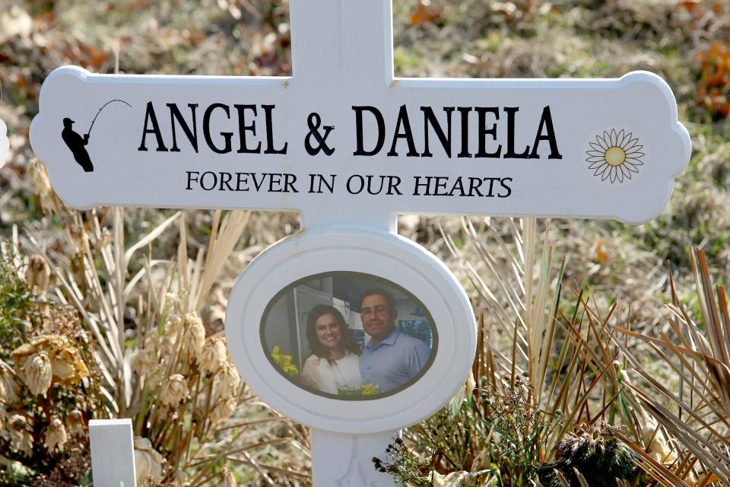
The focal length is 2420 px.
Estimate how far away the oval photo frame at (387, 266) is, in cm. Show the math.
Edges: (225, 330), (476, 330)
Real span ≈ 22.5 cm
Apparent span = 476 - 225 = 251 px
Depth = focal length * real span / apparent span = 2420 * 22.5 / 251 = 216.9 cm
